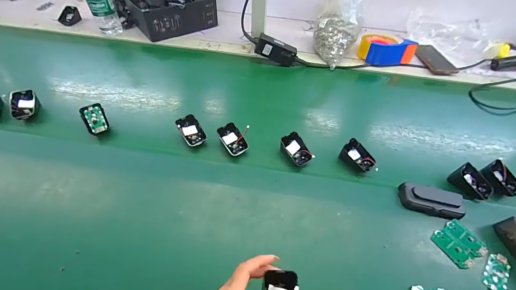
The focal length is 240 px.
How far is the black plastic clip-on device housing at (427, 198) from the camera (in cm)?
45.2
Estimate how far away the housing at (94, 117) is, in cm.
52.9
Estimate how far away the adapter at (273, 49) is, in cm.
69.6
